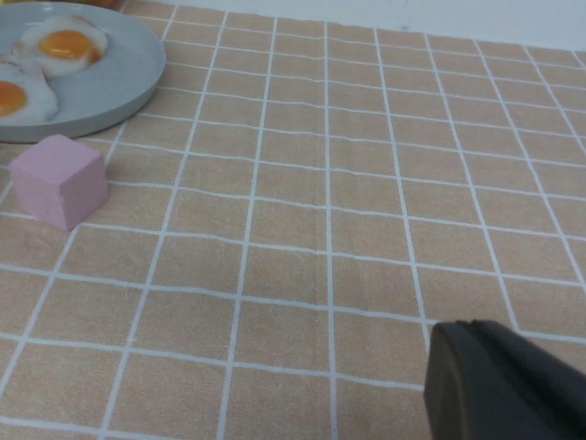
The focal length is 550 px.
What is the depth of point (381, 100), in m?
0.44
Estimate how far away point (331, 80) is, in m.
0.46
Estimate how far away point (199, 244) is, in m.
0.31
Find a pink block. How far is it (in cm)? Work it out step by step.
Pixel: (57, 172)
Edges: (24, 209), (97, 151)
Size in the image = sqrt((97 - 24)^2 + (209 - 151)^2) = 93 px
True size ≈ 5.4 cm
Depth = focal length * true size / size in the image = 550 * 5.4 / 93 = 31.9 cm
